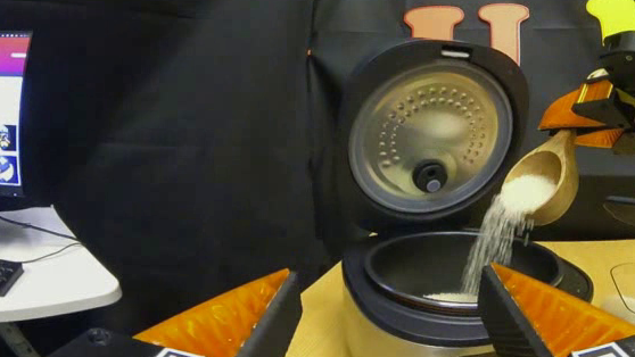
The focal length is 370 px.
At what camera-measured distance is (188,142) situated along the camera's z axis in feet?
2.789

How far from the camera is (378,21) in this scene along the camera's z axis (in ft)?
2.855

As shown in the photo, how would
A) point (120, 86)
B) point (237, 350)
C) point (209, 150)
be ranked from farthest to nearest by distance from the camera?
point (209, 150) → point (120, 86) → point (237, 350)

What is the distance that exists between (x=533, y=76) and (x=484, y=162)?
462mm

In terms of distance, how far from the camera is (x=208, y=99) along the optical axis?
0.854m

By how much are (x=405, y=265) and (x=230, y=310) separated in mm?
299

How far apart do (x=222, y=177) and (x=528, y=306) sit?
858 millimetres

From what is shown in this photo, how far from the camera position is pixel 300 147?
986 mm

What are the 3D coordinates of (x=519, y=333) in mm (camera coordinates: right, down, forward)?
(57, 58, 89)

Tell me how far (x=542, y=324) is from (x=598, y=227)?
78.4 centimetres

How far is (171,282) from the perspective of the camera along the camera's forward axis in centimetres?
87.1

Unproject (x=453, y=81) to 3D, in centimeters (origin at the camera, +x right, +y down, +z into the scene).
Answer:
(13.8, -11.2, 33.5)

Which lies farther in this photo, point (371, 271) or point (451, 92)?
point (451, 92)

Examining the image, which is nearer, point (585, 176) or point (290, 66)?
point (585, 176)

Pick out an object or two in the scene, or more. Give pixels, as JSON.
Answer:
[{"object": "white side desk", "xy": [22, 285]}]

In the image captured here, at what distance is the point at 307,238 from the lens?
3.371 ft

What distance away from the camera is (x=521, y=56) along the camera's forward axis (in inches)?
27.06

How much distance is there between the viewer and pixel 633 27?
1.619 feet
